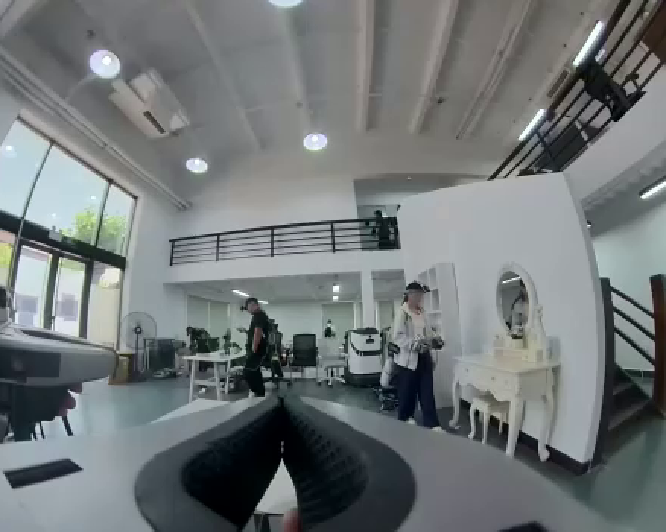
Straight-line distance, the surface at (201, 73) to the surface at (227, 315): 24 ft.
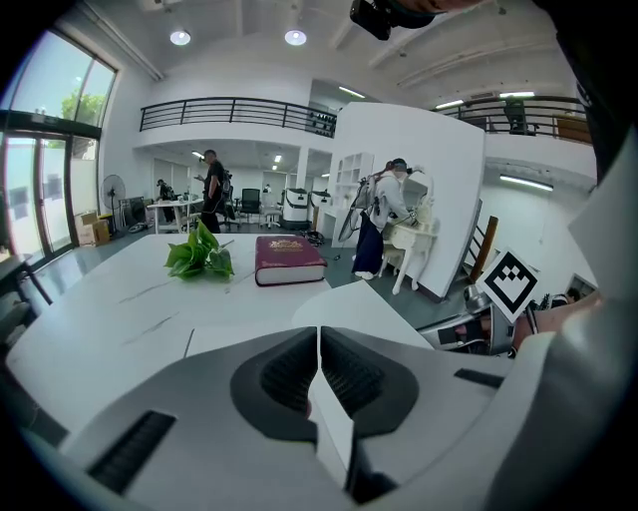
Straight-line distance, the surface at (336, 242) to the surface at (371, 246): 4 ft.
